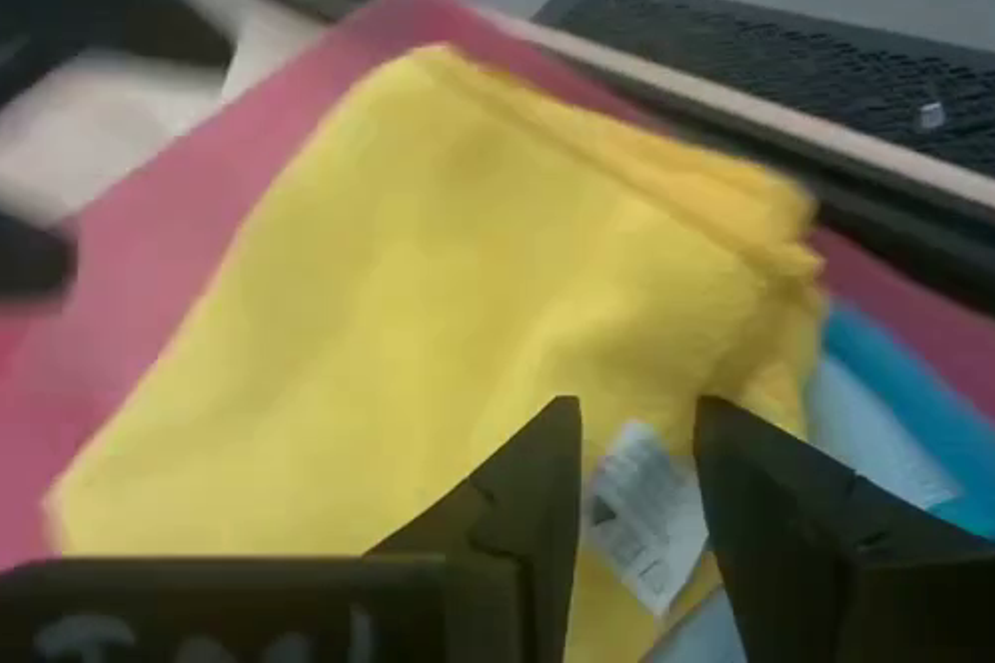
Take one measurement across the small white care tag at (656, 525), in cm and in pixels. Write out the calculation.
True size ≈ 2.5 cm
Edges: (598, 464), (694, 566)
Apparent size = sqrt((694 - 598)^2 + (566 - 464)^2) = 140 px
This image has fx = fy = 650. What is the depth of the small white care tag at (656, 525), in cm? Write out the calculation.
Distance from the camera = focal length * true size / apparent size = 650 * 2.5 / 140 = 11.6 cm
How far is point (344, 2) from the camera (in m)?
0.341
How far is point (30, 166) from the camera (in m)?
0.346
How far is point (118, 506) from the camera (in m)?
0.142
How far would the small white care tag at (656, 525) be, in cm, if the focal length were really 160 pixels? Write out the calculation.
Distance from the camera = focal length * true size / apparent size = 160 * 2.5 / 140 = 2.9 cm
